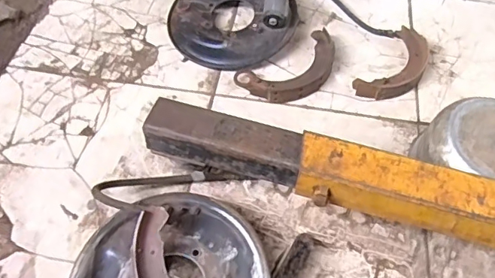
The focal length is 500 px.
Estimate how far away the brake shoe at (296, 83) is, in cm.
101.1
